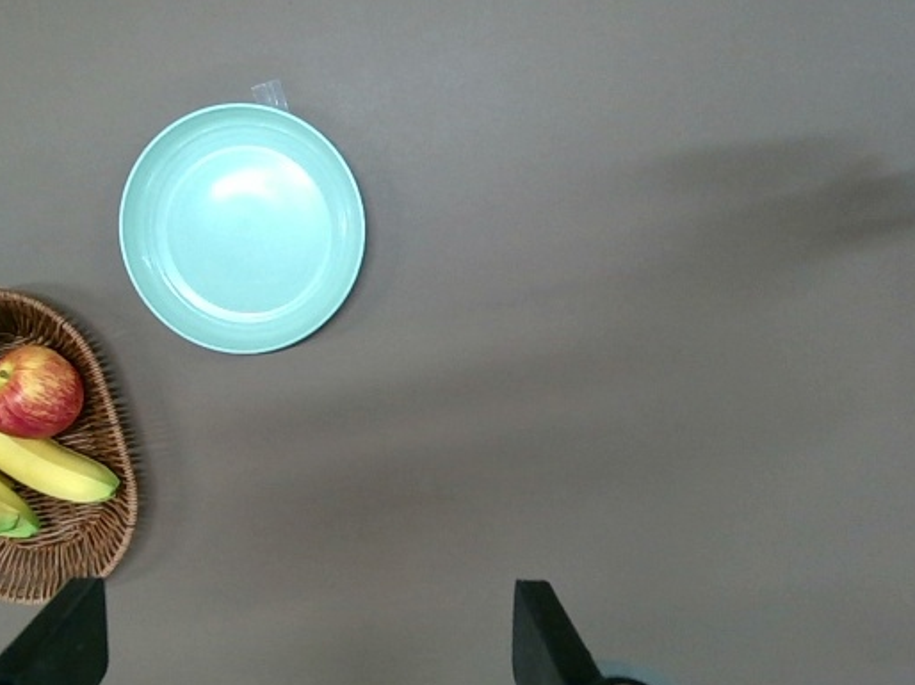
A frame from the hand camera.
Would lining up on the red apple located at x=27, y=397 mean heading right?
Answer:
no
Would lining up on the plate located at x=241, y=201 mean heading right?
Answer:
no
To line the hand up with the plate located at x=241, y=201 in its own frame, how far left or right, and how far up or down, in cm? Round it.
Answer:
Shift 8 centimeters left and 13 centimeters up.
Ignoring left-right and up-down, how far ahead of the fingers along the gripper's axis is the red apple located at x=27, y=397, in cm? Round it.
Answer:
Something like 36 centimeters.
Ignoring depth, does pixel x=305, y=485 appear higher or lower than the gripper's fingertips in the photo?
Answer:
In the photo, pixel x=305, y=485 appears higher than the gripper's fingertips.
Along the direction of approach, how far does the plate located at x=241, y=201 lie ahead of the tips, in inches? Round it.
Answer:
16 inches or so.
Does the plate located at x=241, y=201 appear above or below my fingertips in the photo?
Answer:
The plate located at x=241, y=201 appears above the fingertips in the photo.
